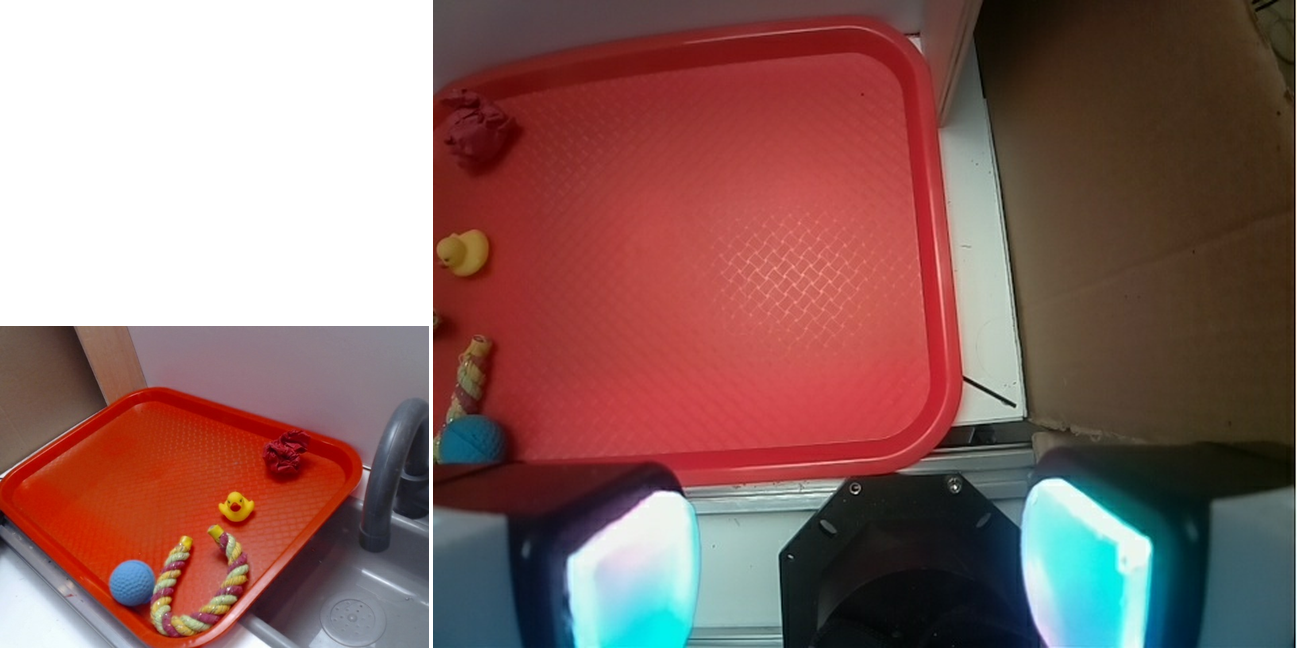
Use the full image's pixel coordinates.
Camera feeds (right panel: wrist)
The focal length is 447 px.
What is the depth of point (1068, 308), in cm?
22.8
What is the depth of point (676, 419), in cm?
29.2
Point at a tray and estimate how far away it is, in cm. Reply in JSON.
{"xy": [730, 242], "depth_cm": 30.2}
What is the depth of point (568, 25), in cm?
29.0
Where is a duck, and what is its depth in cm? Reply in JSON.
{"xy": [463, 250], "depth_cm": 28.7}
